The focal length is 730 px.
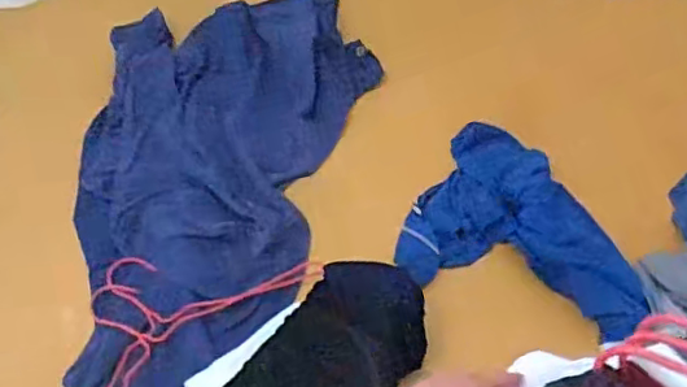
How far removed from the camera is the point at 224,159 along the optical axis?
1024mm

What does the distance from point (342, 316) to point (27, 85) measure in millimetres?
793

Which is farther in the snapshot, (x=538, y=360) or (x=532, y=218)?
(x=532, y=218)

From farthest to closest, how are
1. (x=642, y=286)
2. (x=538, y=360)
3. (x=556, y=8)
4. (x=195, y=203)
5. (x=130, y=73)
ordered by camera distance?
1. (x=556, y=8)
2. (x=130, y=73)
3. (x=195, y=203)
4. (x=642, y=286)
5. (x=538, y=360)

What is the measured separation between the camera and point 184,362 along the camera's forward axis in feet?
2.86

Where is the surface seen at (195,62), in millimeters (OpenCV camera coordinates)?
(-227, -200, 1123)

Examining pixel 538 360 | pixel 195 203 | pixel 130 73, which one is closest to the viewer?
pixel 538 360

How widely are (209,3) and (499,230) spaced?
77.5cm

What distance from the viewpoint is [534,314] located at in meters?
0.96

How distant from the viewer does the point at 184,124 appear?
106.2 centimetres

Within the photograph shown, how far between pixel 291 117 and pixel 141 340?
0.37 m

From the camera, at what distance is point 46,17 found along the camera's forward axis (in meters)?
1.30

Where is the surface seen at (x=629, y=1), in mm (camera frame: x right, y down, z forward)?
(479, -320, 1229)

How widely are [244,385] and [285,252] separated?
0.21 meters

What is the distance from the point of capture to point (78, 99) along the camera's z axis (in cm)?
132.6

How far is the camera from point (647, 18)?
3.988 feet

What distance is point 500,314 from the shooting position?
0.97 metres

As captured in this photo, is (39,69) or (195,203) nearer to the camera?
(195,203)

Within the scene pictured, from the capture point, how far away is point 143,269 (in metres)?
0.93

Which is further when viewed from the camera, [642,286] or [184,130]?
[184,130]

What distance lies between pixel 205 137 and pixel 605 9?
0.71 metres

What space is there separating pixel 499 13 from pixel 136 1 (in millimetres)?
666

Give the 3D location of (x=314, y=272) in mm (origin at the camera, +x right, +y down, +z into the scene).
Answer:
(-37, 99, 925)
